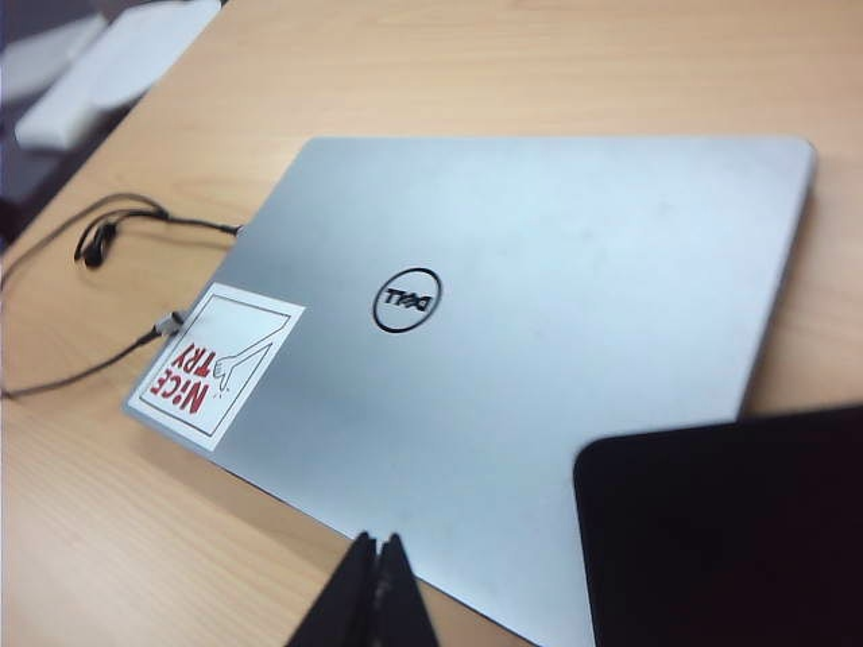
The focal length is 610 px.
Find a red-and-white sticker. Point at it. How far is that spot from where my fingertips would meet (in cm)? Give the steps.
Where the fingertips would meet: at (381, 560), depth: about 9.6 cm
Red-and-white sticker: at (193, 391), depth: about 34.6 cm
Forward = object depth - fingertip depth = 34.6 - 9.6 = 25.0 cm
Right of the fingertips: about -12.9 cm
Down from the fingertips: about 0.2 cm
Total distance = sqrt(forward^2 + right^2 + down^2) = sqrt(25.0^2 + (-12.9)^2 + 0.2^2) = 28.1 cm
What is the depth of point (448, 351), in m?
0.284
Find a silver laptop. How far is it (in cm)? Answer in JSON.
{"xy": [472, 309], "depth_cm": 29.1}
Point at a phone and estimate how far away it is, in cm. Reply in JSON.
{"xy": [723, 529], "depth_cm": 18.9}
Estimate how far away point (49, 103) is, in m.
2.250
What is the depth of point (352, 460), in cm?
27.5
